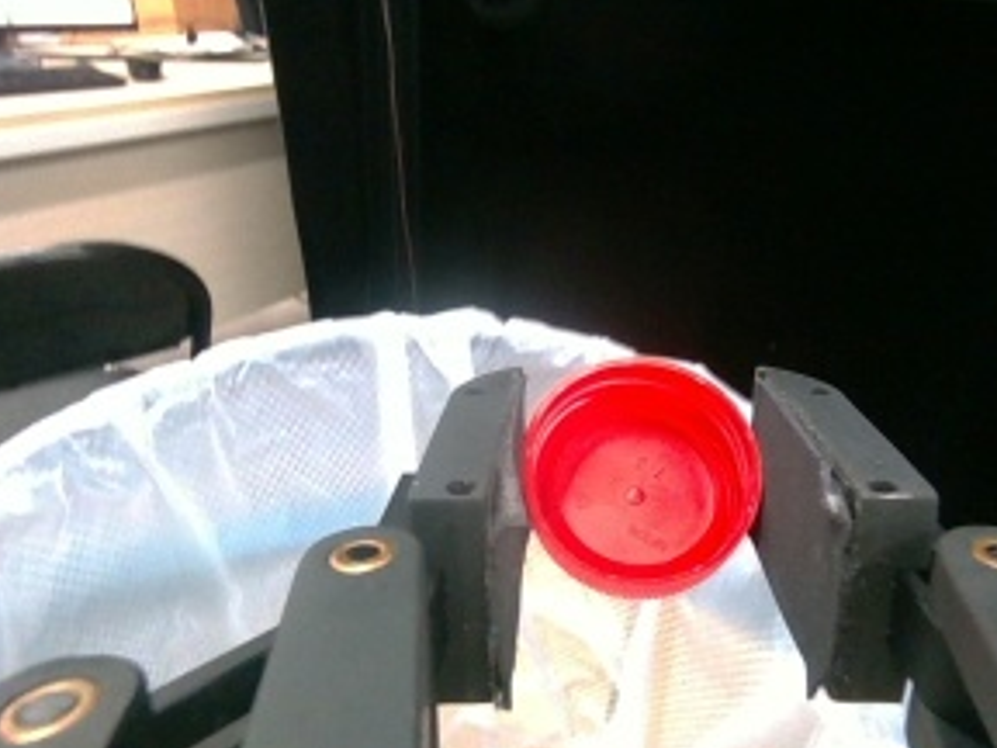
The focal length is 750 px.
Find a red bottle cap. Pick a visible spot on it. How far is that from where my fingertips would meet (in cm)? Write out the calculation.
Where the fingertips would meet: pixel (636, 427), depth ≈ 11.2 cm
Red bottle cap: pixel (642, 479), depth ≈ 10.4 cm
Ahead = object depth - fingertip depth = 10.4 - 11.2 = -0.8 cm
Right of the fingertips ≈ 0.0 cm
Down from the fingertips ≈ 0.7 cm
Straight-line distance = √(ahead² + right² + down²) = √((-0.8)² + 0.0² + 0.7²) = 1.1 cm
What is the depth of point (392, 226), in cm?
154.0
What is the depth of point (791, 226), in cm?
119.4
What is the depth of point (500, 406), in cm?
9.2
